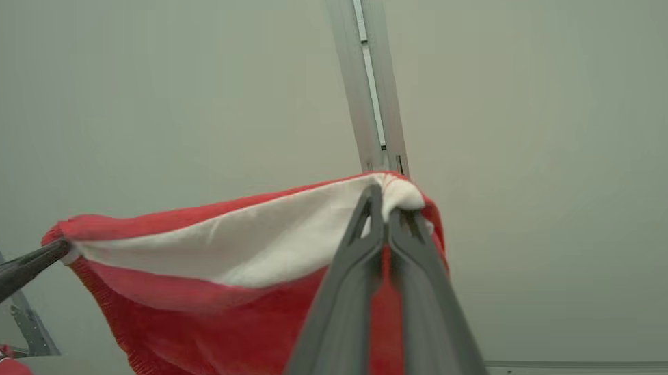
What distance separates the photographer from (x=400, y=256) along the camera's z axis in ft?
0.260

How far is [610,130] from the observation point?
0.425 m

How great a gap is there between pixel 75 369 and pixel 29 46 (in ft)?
1.952

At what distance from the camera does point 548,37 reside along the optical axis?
414mm

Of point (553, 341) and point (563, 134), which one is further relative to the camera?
point (553, 341)

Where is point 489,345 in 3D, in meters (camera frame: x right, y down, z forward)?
(0.283, 0.289, 0.600)

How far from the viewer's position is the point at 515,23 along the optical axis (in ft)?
1.382

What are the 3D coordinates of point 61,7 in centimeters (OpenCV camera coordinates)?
(-48.1, -31.7, 61.5)

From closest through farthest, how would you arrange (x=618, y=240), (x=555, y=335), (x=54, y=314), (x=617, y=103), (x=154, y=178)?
(x=617, y=103) < (x=618, y=240) < (x=555, y=335) < (x=154, y=178) < (x=54, y=314)

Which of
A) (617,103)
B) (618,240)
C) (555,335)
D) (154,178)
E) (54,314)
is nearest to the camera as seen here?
(617,103)

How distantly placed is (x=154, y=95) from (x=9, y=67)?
0.336 meters

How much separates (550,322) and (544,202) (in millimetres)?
221

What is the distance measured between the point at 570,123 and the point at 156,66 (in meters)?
0.677

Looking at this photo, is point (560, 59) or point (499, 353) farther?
point (499, 353)

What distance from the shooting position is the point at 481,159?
0.497 metres

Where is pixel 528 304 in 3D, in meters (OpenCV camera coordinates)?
(0.331, 0.202, 0.550)

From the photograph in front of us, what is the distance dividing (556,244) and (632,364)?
26.8 centimetres

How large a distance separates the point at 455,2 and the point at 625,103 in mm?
274

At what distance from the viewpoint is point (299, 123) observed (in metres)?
0.566

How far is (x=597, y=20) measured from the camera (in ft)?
1.274

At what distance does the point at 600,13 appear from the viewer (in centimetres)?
38.5

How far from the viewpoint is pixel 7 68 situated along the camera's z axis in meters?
0.703

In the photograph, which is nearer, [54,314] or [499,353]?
[499,353]
